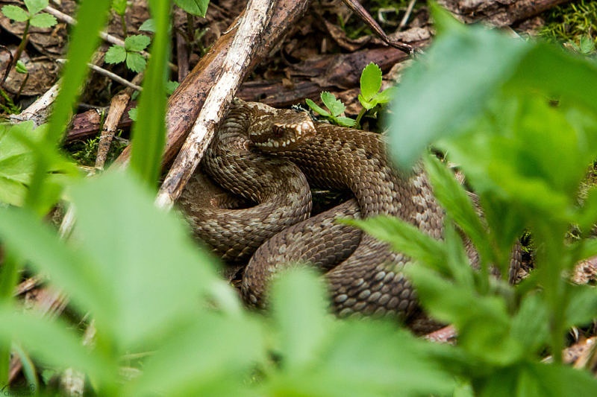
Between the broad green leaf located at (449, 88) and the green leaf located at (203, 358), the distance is 9.4 centimeters.
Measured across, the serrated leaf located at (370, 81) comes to 1.1 centimeters.
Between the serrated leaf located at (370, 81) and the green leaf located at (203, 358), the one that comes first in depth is the green leaf.
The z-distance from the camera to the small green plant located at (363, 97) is 40.4 centimeters.
